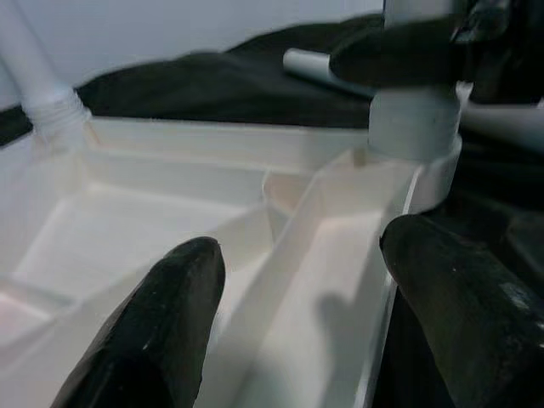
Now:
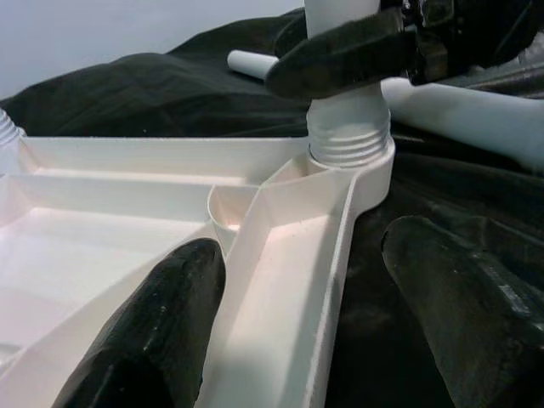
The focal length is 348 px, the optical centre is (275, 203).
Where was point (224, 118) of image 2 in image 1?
[278, 116]
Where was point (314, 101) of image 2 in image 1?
[377, 93]
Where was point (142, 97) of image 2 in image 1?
[199, 91]
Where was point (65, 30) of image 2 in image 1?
[135, 26]
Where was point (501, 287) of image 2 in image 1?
on the gripper
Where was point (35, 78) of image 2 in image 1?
[103, 70]
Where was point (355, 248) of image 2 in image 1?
hidden
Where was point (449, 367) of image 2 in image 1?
on the gripper
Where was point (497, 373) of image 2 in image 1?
on the gripper
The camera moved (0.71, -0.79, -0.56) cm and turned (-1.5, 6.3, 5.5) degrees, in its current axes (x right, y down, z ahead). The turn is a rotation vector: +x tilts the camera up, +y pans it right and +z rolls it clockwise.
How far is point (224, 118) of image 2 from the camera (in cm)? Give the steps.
Same point in image 1: (278, 116)
Lens distortion: small
Without the rotation = (278, 116) rotated by (1.5, -6.3, -5.5) degrees = (231, 108)
Parallax in y = 108 - 118 = -10 px
Pixels from centre = 108 - 203 = -95 px
Depth = (focal length * move down - pixels from centre * move ahead) / parallax = (348 * (-0.79) - (-95) * (-0.56)) / (-10) = (-274.92 - 53.2) / (-10) = -328.12 / (-10) = 32.8 cm
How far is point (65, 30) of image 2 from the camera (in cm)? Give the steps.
Same point in image 1: (135, 26)
Lens distortion: small
Without the rotation = (135, 26) rotated by (1.5, -6.3, -5.5) degrees = (68, 21)
Parallax in y = 21 - 30 = -9 px, too small to triangulate
Estimated depth ≈ 45.0 cm
